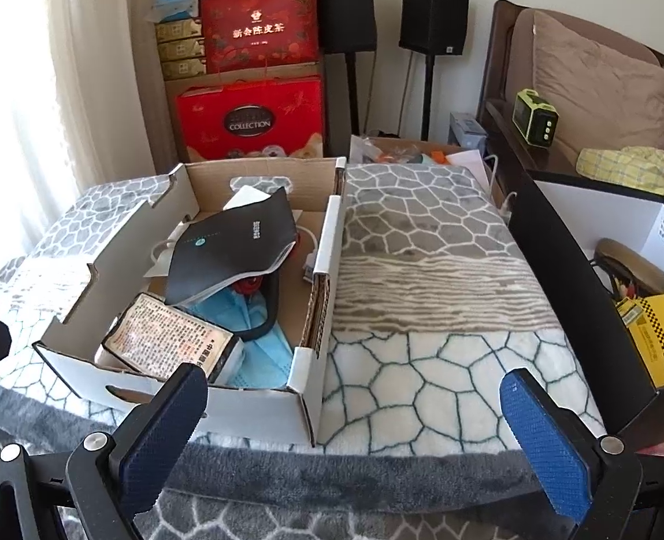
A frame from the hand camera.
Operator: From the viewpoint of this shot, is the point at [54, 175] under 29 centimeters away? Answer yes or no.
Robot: No.
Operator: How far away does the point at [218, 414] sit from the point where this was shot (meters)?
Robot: 0.168 meters.
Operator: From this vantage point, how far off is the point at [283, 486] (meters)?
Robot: 0.168 meters.
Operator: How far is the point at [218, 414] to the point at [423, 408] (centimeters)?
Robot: 12.0 centimeters.
